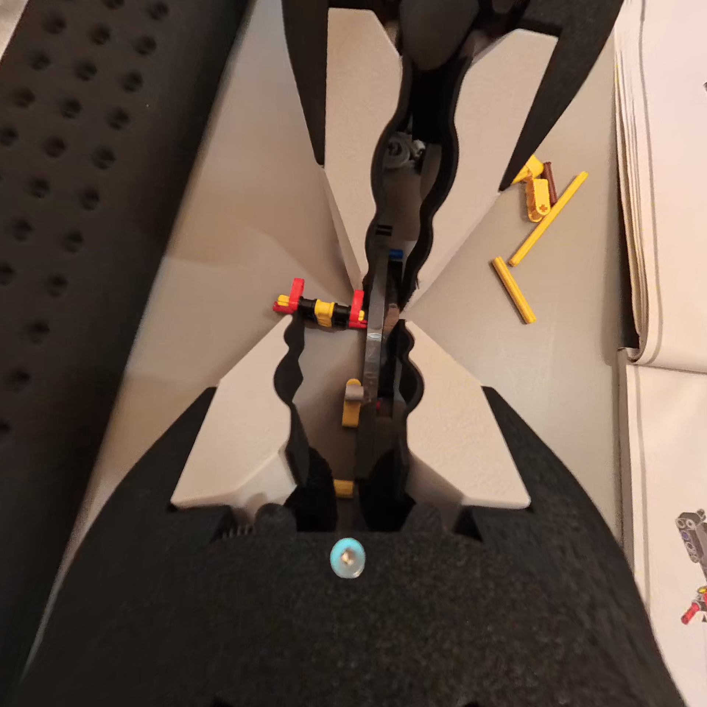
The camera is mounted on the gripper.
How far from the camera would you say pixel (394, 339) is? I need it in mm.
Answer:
151 mm
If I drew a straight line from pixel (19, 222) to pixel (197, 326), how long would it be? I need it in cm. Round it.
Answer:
9 cm
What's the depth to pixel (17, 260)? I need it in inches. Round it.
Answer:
5 in
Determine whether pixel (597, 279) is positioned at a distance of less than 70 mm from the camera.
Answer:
nope
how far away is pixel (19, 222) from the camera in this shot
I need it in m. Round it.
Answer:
0.13 m
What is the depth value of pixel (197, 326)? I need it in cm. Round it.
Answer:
15 cm
